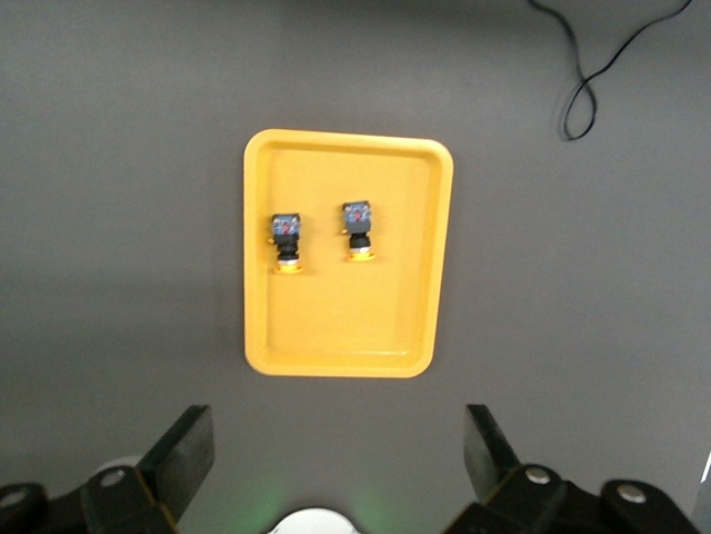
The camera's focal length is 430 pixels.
The physical width of the yellow tray comes out to 0.27 m.
